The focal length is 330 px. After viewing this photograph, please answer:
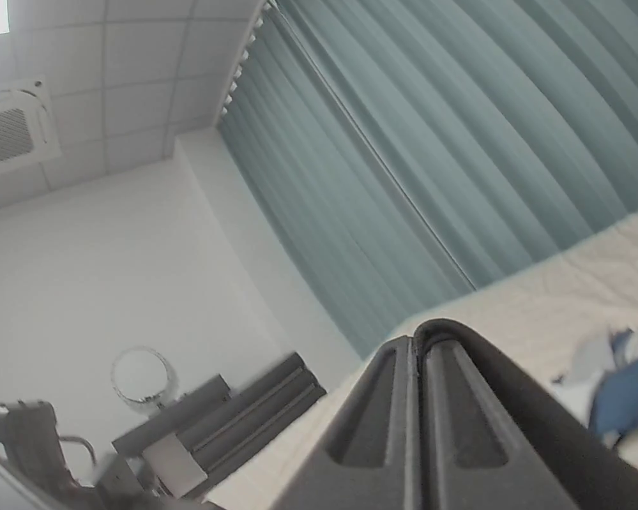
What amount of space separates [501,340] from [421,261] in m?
1.22

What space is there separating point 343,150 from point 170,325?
2.19 meters

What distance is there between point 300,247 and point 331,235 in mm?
518

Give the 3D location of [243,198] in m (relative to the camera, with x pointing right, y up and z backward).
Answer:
(-0.762, 0.540, -3.345)

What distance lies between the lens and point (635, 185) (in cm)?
97.1

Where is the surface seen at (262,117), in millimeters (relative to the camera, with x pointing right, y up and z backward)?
(-526, 1152, -2742)

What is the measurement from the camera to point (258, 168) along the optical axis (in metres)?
3.11

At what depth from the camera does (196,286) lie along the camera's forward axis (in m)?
3.23

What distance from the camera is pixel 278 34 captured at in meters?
2.18

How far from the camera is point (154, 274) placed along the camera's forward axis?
10.228 feet

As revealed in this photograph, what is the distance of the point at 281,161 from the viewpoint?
2.79 m

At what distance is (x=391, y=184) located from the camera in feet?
6.56

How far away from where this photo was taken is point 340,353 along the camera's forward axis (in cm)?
317.9

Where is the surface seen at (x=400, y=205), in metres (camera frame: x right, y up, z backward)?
(0.505, 0.298, -2.017)

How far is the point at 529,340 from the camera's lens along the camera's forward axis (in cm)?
78.1

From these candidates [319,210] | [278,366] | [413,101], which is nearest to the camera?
[413,101]

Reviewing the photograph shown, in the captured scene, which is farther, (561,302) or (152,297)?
(152,297)

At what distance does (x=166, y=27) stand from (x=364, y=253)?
7.238ft

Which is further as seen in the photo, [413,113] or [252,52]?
[252,52]

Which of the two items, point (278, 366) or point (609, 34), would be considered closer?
point (609, 34)

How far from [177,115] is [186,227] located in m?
1.08

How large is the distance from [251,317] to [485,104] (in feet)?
9.13

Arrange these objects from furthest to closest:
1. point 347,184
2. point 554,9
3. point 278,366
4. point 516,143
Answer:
point 278,366 > point 347,184 > point 516,143 > point 554,9
